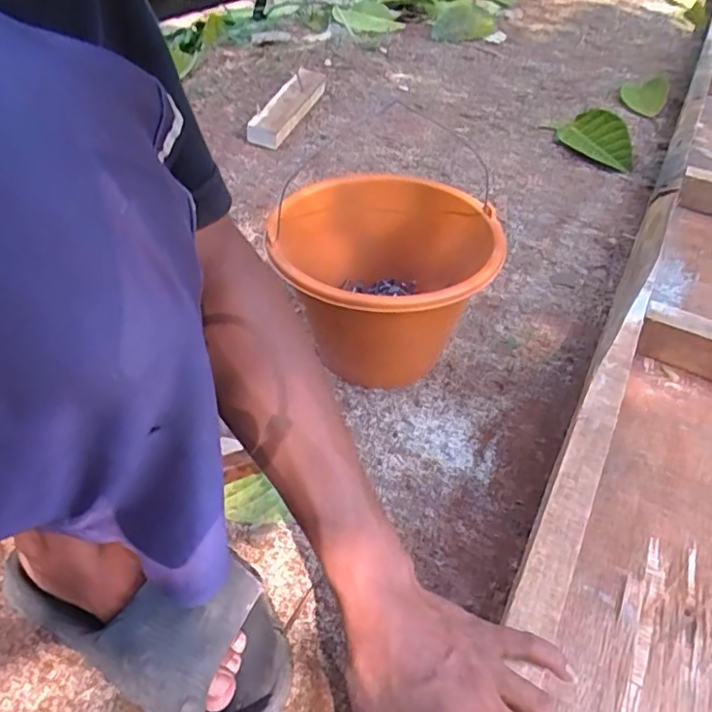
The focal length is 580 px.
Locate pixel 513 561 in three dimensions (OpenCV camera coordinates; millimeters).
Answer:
(144, 187, 534)

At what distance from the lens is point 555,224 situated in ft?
3.011

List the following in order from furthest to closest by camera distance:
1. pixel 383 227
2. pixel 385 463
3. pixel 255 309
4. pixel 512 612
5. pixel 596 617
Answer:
pixel 383 227
pixel 385 463
pixel 596 617
pixel 512 612
pixel 255 309

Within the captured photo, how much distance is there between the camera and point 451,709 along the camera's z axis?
34.4 cm

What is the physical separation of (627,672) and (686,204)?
74.8cm

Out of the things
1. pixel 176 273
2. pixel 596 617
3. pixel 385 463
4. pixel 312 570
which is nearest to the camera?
pixel 176 273

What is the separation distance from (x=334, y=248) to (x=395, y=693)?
0.500 metres

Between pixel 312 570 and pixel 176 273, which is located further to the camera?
pixel 312 570

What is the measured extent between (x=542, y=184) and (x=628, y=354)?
0.501m

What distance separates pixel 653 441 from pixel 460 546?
23.2 cm

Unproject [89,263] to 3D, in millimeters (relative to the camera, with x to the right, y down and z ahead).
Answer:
(-67, -23, 147)

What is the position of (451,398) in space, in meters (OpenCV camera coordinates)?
(0.110, 0.049, 0.667)

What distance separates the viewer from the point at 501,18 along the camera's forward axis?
187.2cm

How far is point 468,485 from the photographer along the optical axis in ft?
1.944

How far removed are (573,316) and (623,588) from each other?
1.302ft

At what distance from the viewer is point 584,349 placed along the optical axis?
731mm

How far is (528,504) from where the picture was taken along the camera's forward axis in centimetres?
57.5

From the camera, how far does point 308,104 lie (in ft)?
3.949

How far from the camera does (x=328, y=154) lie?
3.506 ft

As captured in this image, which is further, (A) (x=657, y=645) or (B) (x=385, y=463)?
(B) (x=385, y=463)

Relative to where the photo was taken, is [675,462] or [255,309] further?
[675,462]

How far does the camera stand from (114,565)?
429 millimetres

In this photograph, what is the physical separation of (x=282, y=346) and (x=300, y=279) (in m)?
0.189
